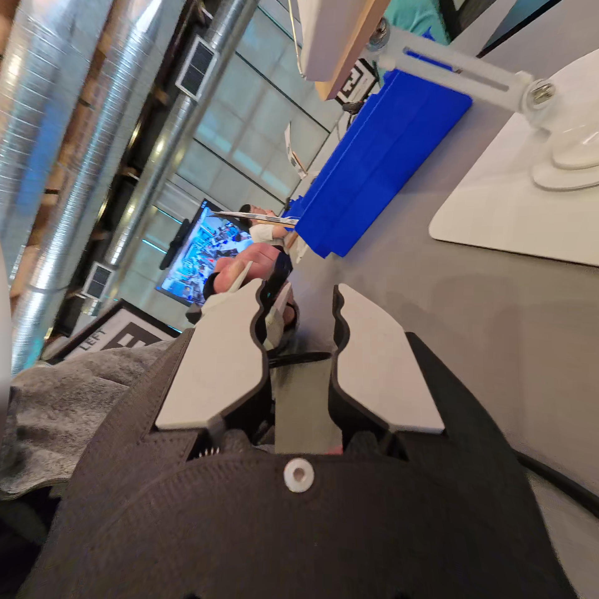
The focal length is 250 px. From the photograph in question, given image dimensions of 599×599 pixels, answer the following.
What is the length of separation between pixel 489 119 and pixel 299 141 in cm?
522.5

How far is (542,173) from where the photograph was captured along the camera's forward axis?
0.166 meters

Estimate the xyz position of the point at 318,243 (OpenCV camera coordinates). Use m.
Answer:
(0.031, -0.094, 0.420)

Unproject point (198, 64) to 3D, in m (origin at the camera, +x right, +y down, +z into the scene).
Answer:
(-1.393, -3.249, 3.478)

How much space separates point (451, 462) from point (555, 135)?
0.237m

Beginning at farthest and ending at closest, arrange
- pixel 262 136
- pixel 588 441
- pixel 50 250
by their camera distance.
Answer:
1. pixel 262 136
2. pixel 50 250
3. pixel 588 441

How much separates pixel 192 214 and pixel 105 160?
1.844m

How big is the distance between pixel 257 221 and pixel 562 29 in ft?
8.401

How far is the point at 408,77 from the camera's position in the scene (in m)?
0.306

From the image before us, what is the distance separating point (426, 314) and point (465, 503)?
169mm

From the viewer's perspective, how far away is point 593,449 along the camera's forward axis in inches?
3.66

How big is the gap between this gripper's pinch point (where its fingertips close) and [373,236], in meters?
0.273

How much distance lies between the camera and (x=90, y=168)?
9.116 ft

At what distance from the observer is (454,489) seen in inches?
2.02

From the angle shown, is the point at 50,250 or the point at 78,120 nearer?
the point at 78,120

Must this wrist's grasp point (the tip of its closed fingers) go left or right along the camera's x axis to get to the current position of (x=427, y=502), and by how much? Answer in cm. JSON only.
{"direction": "right", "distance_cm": 2.4}

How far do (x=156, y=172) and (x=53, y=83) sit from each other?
2072 mm

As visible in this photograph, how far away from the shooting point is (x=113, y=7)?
7.747 ft

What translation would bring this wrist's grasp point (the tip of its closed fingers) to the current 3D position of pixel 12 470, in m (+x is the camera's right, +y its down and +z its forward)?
(-0.290, 0.181, 0.109)

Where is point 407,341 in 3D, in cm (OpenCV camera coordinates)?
(3.8, 1.5, 8.9)

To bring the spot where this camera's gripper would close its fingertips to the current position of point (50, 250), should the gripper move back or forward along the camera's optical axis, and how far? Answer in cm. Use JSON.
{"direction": "forward", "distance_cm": 283.5}

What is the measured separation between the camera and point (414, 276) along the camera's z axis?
0.239 m

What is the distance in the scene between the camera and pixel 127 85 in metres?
2.646

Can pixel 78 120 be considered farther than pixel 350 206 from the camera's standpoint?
Yes

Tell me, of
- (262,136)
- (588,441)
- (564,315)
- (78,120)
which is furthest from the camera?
(262,136)

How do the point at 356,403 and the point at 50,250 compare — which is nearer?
the point at 356,403

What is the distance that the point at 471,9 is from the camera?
317.4 cm
